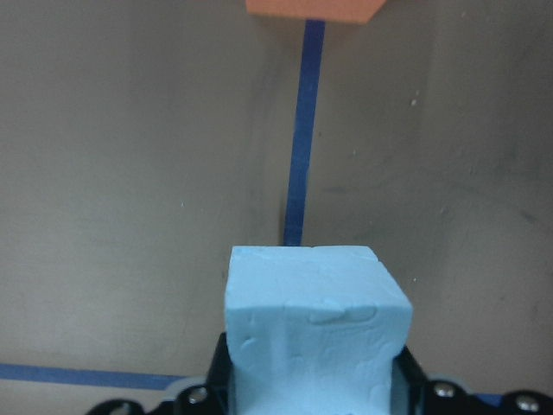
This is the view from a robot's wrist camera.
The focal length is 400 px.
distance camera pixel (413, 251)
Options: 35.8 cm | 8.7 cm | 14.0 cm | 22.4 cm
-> 22.4 cm
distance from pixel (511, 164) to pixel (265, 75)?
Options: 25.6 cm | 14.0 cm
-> 14.0 cm
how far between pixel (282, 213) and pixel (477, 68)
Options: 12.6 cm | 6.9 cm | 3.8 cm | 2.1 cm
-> 12.6 cm
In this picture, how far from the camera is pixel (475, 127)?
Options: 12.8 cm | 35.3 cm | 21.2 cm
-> 21.2 cm
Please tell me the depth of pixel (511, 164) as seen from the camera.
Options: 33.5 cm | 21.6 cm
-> 21.6 cm
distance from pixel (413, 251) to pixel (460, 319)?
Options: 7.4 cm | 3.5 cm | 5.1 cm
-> 5.1 cm
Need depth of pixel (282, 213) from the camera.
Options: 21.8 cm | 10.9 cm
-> 21.8 cm
